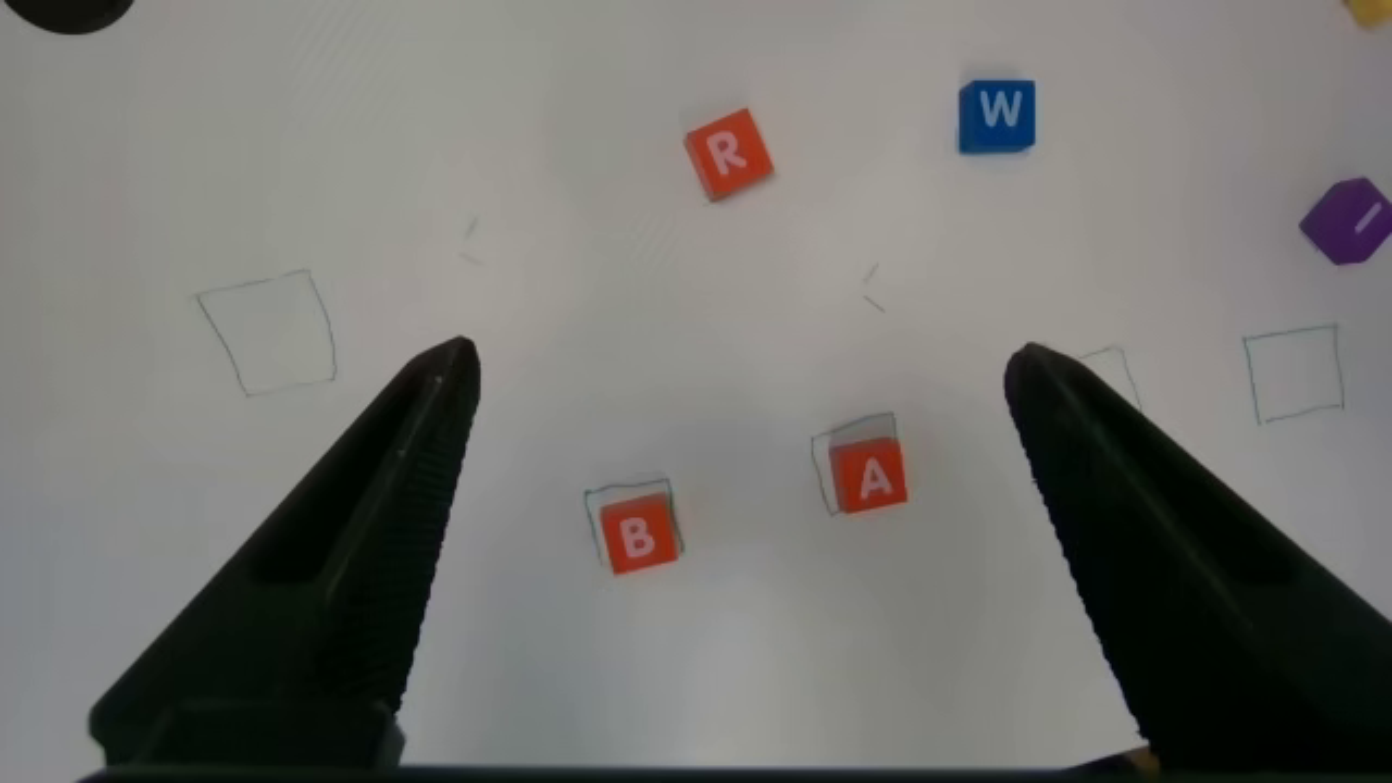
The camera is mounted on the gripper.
Question: How far is the orange block @ <866, 460> from where the picture was taken?
A: 69.2 cm B: 6.9 cm C: 14.9 cm D: 32.1 cm
Answer: D

Question: Planning a pinch grasp on the orange block @ <866, 460>: how wide is it?
A: 6.0 cm B: 3.0 cm
Answer: B

